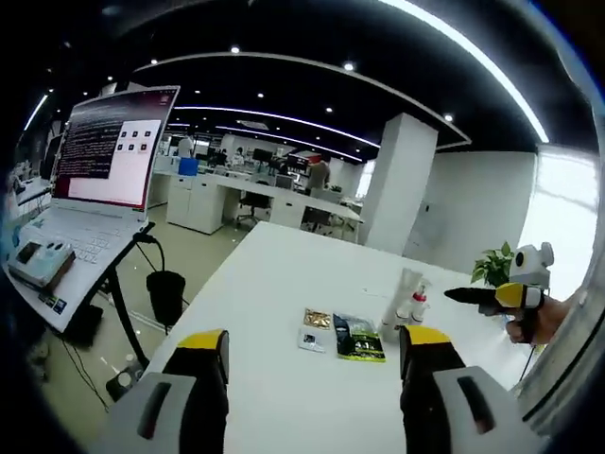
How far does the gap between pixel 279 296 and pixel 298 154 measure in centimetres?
484.0

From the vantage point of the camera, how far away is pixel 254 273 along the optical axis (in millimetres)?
577

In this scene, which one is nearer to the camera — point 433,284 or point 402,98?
point 433,284

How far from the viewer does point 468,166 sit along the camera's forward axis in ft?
7.545

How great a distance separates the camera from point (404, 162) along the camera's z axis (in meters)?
2.464

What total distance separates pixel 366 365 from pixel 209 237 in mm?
2533

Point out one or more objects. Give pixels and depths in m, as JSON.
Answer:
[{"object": "white table", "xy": [274, 284], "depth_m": 0.553}]

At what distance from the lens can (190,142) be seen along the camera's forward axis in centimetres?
376.1

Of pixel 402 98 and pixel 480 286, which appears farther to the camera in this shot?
pixel 402 98

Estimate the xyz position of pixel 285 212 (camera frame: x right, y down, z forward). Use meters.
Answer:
(-0.304, -0.323, 2.358)

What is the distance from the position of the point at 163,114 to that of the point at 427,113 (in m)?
3.110

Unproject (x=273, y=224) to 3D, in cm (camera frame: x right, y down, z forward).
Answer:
(-21.8, -8.5, 113.9)

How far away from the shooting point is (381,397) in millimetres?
259

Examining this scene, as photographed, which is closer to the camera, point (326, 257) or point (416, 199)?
point (326, 257)

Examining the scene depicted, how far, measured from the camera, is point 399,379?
0.304 metres

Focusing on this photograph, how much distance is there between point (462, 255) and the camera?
2.253 metres

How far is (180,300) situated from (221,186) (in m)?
1.788

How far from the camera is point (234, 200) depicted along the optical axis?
3.030 meters
